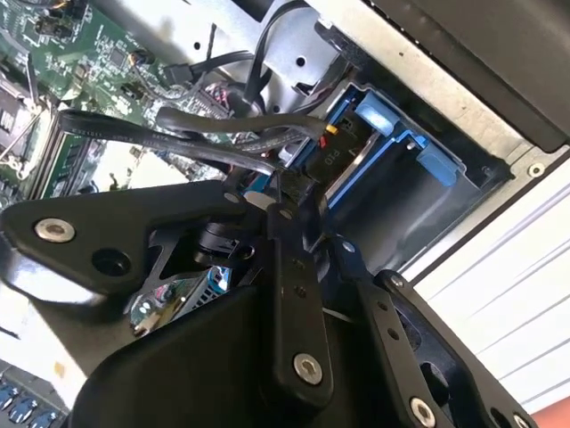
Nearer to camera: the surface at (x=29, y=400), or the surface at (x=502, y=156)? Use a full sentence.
Looking at the surface at (x=29, y=400) and the surface at (x=502, y=156), the camera sits closer to the surface at (x=502, y=156).
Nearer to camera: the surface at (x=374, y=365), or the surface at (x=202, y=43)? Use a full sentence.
Looking at the surface at (x=374, y=365) and the surface at (x=202, y=43), the camera sits closer to the surface at (x=374, y=365).
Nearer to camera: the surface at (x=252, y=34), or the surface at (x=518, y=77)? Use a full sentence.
Looking at the surface at (x=252, y=34) and the surface at (x=518, y=77), the camera sits closer to the surface at (x=518, y=77).
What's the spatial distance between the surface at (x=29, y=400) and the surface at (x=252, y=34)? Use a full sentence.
The surface at (x=252, y=34) lies at a distance from the surface at (x=29, y=400) of about 36.7 cm.
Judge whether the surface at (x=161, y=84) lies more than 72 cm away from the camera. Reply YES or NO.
NO
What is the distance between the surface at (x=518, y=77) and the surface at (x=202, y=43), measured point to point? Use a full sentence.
The direct distance between the surface at (x=518, y=77) and the surface at (x=202, y=43) works out to 24.3 cm.
